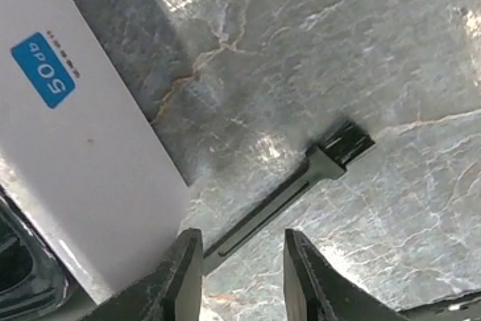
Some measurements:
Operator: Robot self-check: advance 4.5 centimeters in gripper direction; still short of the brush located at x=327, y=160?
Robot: No
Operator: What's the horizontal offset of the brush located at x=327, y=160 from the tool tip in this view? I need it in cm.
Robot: Right: 2.6 centimeters
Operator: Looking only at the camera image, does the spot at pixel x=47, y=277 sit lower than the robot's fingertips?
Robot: Yes
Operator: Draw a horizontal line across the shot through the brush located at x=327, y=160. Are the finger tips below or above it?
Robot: Below
